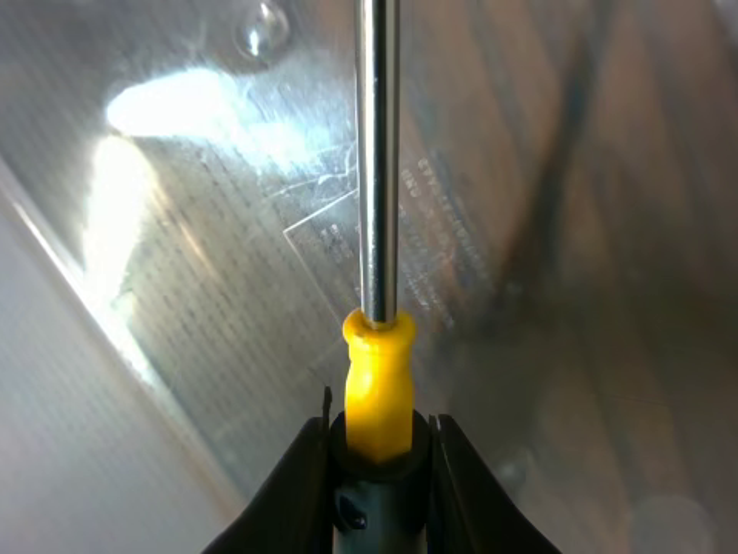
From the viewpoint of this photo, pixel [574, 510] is 0.13 metres away.
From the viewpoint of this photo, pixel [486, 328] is 0.12 metres away.
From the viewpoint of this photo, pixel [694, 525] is 0.13 metres away.
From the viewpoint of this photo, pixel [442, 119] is 0.11 metres away.
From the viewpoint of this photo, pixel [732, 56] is 0.10 metres away.
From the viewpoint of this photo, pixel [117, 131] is 0.12 metres away.
